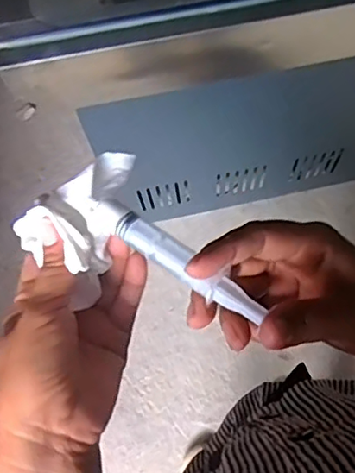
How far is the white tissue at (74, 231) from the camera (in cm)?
34.6
